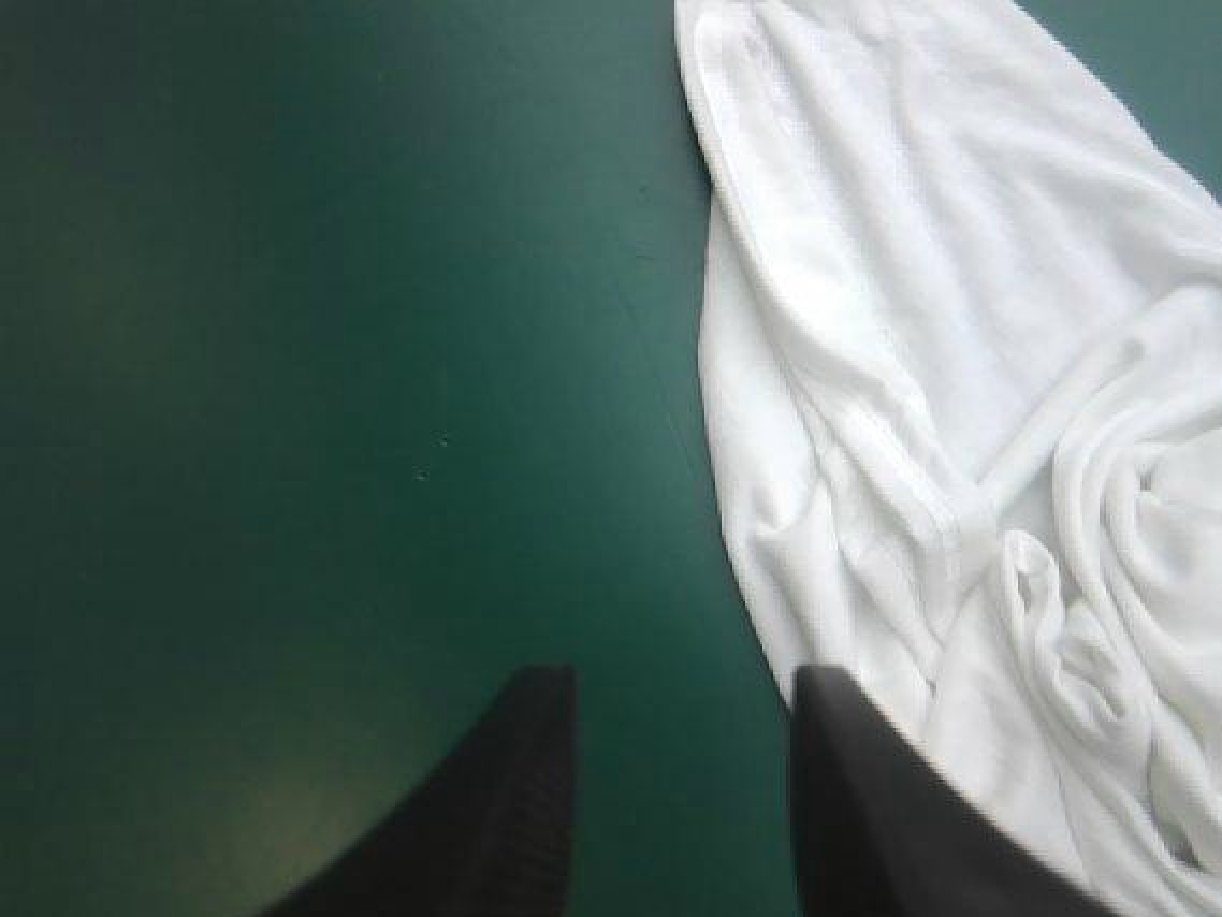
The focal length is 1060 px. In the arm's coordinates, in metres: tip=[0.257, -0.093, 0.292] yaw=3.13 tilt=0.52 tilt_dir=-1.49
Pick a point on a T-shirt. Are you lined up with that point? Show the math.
T-shirt: pixel (967, 323)
Where the gripper would land: (721, 669)
Offset right in the picture ~ 0.082 m
Offset up in the picture ~ 0.107 m
Picture right, in the arm's axes = (cos(yaw), sin(yaw)) = (cos(3.13), sin(3.13)) = (-1.000, 0.012)
Picture up, in the arm's axes = (-sin(yaw), cos(yaw)) = (-0.012, -1.000)
Move = offset right * picture right + offset up * picture up = 0.082 * (-1.000, 0.012) + 0.107 * (-0.012, -1.000) = (-0.083, -0.106) m
Goal = tip + move = (0.257, -0.093) + (-0.083, -0.106) = (0.174, -0.199) m
Length of the move = sqrt((-0.083)**2 + (-0.106)**2) = 0.135 m
Lined up (within 0.02 m)? 0.135 >= 0.02, so no
